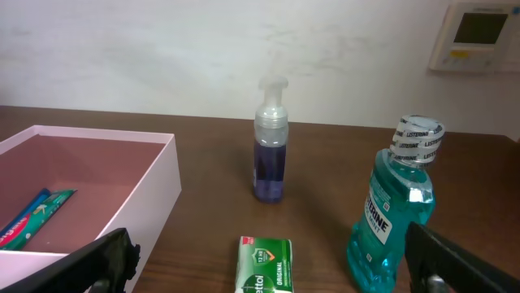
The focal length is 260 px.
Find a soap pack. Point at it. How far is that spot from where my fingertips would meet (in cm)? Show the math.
Where the fingertips would meet: pixel (257, 242), depth ~ 9.5 cm
Soap pack: pixel (264, 264), depth ~ 24.8 cm
Forward = object depth - fingertip depth = 24.8 - 9.5 = 15.3 cm
Right of the fingertips ~ 0.7 cm
Down from the fingertips ~ 7.8 cm
Total distance = sqrt(forward**2 + right**2 + down**2) = sqrt(15.3**2 + 0.7**2 + 7.8**2) = 17.2 cm
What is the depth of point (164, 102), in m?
0.627
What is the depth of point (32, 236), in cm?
29.8
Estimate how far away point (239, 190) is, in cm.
39.5
